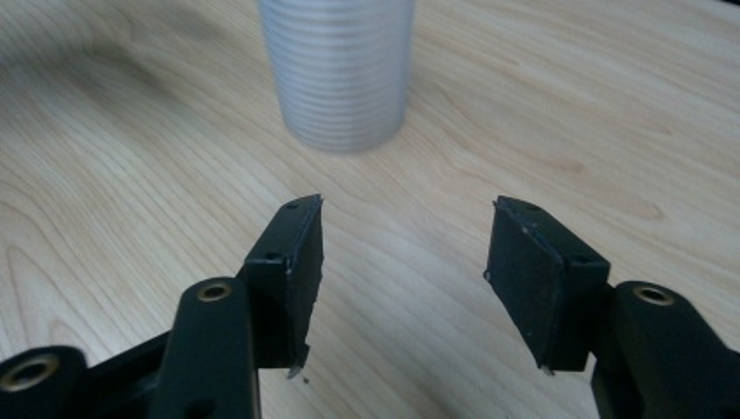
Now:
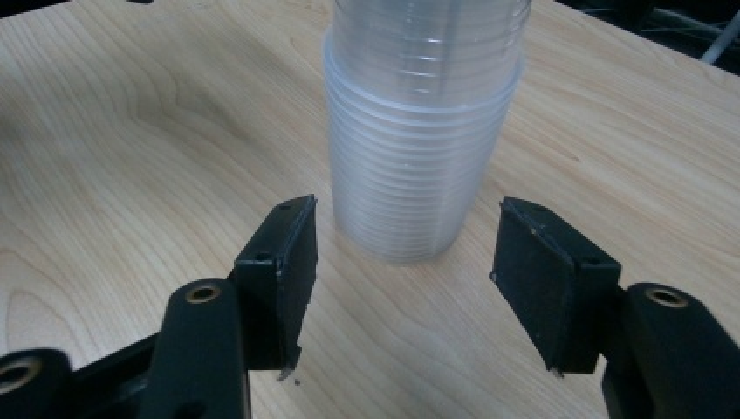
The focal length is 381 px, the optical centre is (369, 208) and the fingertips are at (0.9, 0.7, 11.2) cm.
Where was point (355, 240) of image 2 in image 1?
[301, 139]
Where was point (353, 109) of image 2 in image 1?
out of view
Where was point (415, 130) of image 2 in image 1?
out of view
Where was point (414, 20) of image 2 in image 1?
out of view
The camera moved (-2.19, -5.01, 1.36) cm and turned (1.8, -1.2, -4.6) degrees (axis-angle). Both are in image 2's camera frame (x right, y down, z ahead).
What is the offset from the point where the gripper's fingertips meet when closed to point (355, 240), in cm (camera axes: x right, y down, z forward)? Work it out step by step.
Match in image 1: (301, 139)
Lens distortion: small
Corrected for the turn = (301, 139) rotated by (-1.8, 1.2, 4.6) degrees = (315, 147)
Parallax in y = 147 - 240 = -93 px
Pixels from centre = 147 - 208 = -61 px
Depth = (focal length × move down - pixels from centre × move ahead) / parallax = (381 × (-5.01) - (-61) × 1.36) / (-93) = (-1908.81 - (-82.96)) / (-93) = -1825.85 / (-93) = 19.6 cm
Right of the camera = (x - centre x) × depth / focal length = (355 - 369) × 19.6 / 381 = -0.7 cm
Down from the camera = (y - centre y) × depth / focal length = (240 - 208) × 19.6 / 381 = 1.6 cm
From the fingertips = (right, down, depth) - fingertips = (-0.7, 1.6, 19.6) - (0.9, 0.7, 11.2) = (-1.6, 0.9, 8.4) cm
Would the fingertips close on that exact spot? no
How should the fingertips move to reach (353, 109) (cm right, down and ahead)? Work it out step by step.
Match in image 1: out of view, so can't triangulate
Depth by eye ≈ 12.5 cm
Right of the camera = (x - centre x) × depth / focal length = (353 - 369) × 12.5 / 381 = -0.5 cm
Down from the camera = (y - centre y) × depth / focal length = (109 - 208) × 12.5 / 381 = -3.2 cm
From the fingertips = (right, down, depth) - fingertips = (-0.5, -3.2, 12.5) - (0.9, 0.7, 11.2) = (-1.4, -3.9, 1.3) cm
Would the fingertips close on that exact spot? no
